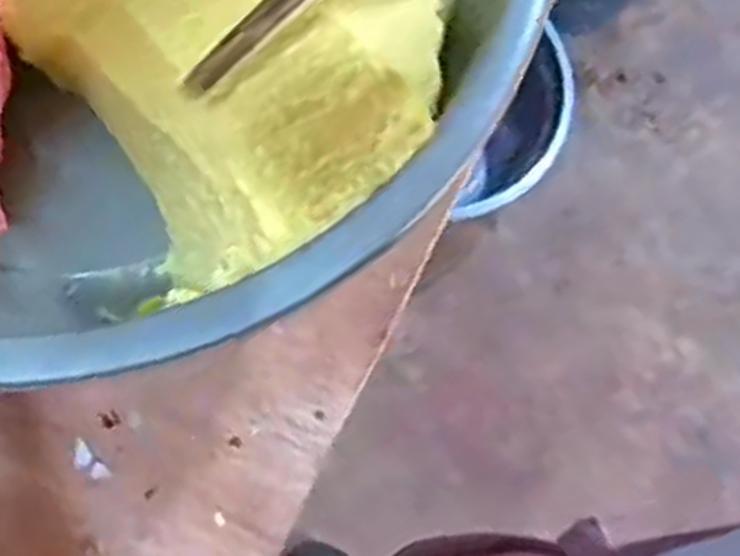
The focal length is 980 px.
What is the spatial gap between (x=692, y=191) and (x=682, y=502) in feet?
1.549

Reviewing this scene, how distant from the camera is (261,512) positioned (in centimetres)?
46.1

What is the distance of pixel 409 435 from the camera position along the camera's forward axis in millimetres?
1395

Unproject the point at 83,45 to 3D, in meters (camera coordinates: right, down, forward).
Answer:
(-0.135, -0.110, 0.443)

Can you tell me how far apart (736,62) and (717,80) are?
1.56 inches

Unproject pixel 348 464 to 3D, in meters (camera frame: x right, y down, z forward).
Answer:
(-0.037, 0.255, 1.388)

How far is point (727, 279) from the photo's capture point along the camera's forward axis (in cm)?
154.7

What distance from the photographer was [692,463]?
1.371 m

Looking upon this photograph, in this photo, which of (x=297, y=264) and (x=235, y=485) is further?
(x=235, y=485)

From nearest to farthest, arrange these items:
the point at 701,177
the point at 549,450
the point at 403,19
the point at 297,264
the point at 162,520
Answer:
the point at 297,264 < the point at 403,19 < the point at 162,520 < the point at 549,450 < the point at 701,177

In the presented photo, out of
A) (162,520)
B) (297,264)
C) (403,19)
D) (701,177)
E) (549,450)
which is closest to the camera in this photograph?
(297,264)

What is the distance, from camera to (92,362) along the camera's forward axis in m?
0.319

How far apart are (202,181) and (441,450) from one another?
1.010 m

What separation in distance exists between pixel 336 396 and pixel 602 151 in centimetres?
115.1

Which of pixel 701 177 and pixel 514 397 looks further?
pixel 701 177

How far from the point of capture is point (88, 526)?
1.469ft

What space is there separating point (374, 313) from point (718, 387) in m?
1.118

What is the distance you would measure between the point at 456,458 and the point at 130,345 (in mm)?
1103

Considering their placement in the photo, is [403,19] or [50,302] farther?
[50,302]

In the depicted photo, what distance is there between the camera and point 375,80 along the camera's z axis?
1.234 feet

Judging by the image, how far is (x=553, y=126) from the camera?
4.474 feet

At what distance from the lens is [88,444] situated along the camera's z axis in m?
0.459

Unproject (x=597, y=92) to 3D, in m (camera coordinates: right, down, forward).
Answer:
(0.339, -0.287, 1.563)
